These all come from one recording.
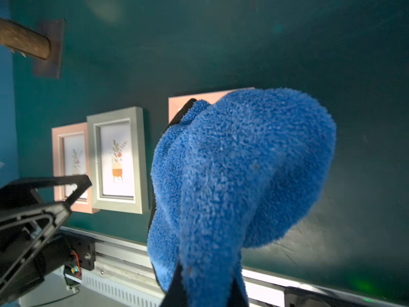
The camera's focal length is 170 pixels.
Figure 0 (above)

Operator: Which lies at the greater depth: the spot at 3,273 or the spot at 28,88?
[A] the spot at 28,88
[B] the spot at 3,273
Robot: A
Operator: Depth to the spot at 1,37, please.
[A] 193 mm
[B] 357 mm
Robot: B
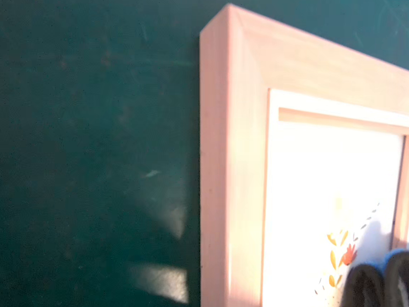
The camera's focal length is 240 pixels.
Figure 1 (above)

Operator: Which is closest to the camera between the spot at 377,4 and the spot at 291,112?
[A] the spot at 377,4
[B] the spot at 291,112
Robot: B
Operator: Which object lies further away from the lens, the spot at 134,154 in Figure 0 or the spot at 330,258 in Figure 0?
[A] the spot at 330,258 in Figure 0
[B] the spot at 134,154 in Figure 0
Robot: B
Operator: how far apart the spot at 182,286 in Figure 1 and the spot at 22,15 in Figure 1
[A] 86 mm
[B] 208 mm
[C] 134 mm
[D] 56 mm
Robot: A
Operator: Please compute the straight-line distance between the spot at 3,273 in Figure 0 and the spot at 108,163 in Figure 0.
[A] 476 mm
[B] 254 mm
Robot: B
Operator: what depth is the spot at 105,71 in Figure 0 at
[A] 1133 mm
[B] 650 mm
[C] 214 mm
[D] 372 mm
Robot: D
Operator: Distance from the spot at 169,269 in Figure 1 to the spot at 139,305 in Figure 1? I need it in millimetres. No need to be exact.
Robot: 14 mm.
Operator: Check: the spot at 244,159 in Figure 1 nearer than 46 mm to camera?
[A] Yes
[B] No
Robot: B
